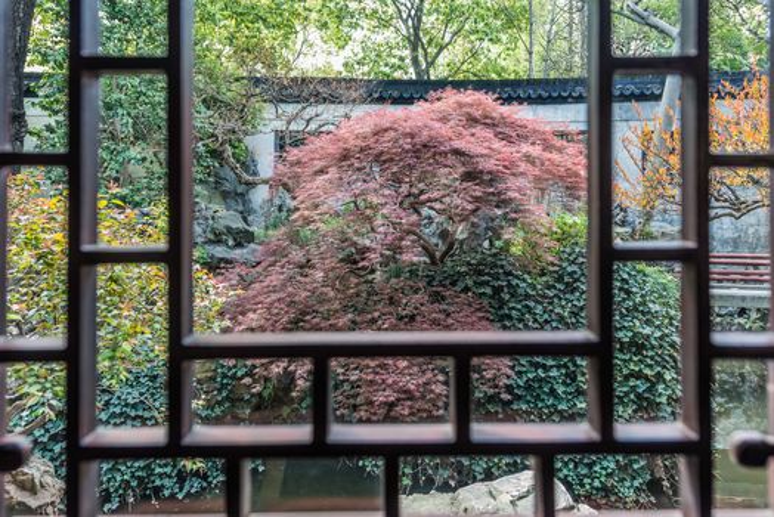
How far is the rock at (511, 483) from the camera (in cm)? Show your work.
Endpoints: (489, 491), (534, 478)
Real size ≈ 26.3 cm
Size in pixels = √((534 - 489)² + (491 - 478)²) = 47 px
Focal length ≈ 540 px
Distance = focal length · real size / size in pixels = 540 · 26.3 / 47 = 302.2 cm
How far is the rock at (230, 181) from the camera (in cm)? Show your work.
Endpoints: (217, 167), (246, 193)
Real size ≈ 38.4 cm
Size in pixels = √((246 - 217)² + (193 - 167)²) = 39 px
Distance = focal length · real size / size in pixels = 540 · 38.4 / 39 = 531.7 cm
